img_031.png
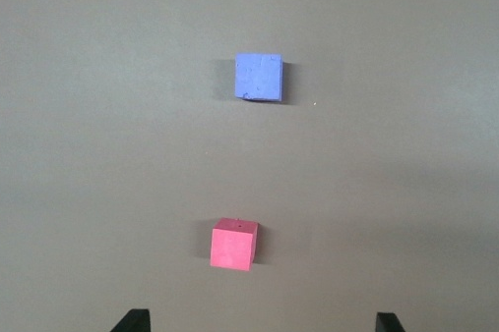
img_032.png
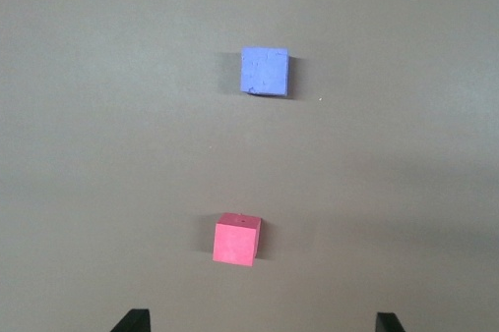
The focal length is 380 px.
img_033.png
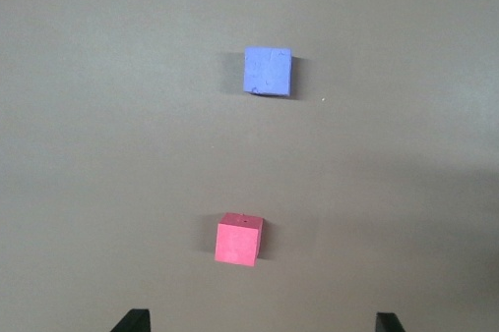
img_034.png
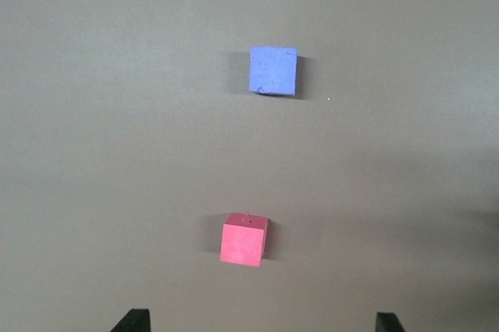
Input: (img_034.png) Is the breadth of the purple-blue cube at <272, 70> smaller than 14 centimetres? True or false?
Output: true
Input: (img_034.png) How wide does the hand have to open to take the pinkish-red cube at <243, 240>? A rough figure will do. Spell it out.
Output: six centimetres
